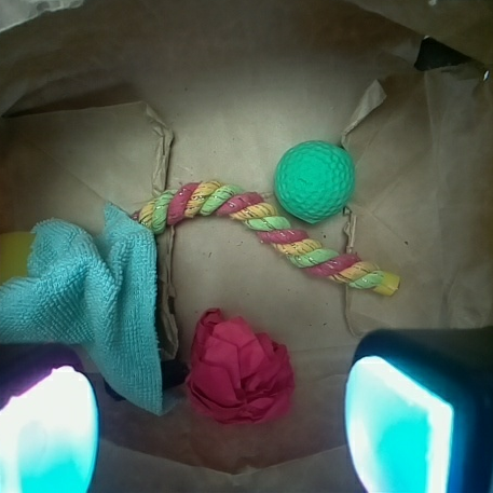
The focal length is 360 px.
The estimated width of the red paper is 5.6 cm.
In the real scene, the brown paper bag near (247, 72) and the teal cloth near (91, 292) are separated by 14.3 cm, point to point.
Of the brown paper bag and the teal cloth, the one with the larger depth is the brown paper bag.
